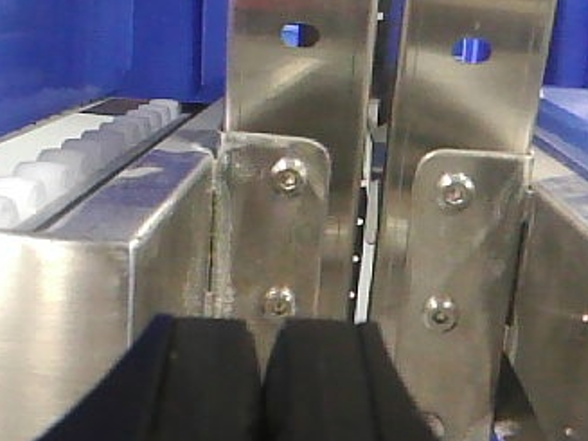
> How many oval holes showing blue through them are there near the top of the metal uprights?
There are two oval holes.
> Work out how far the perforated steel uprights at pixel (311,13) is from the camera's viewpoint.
approx. 12 inches
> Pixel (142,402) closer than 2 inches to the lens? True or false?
false
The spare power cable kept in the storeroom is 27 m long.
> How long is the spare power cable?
27 m
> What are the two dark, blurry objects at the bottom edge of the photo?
the gripper's fingers
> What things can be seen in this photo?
metal brackets and uprights, screws, white rollers, blue plastic bins, black gripper fingers
